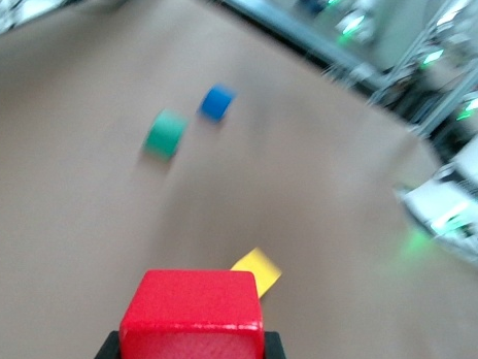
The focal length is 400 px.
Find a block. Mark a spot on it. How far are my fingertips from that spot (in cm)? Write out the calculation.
Where the fingertips would meet: pixel (193, 352), depth ≈ 16.4 cm
Block: pixel (191, 357), depth ≈ 13.7 cm
Ahead = object depth − fingertip depth = 13.7 − 16.4 = -2.7 cm
Right of the fingertips ≈ 0.1 cm
Down from the fingertips ≈ -0.9 cm
Straight-line distance = √(ahead² + right² + down²) = √((-2.7)² + 0.1² + (-0.9)²) = 2.8 cm
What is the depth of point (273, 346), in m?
0.14
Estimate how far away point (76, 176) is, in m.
0.55
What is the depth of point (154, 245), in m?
0.53
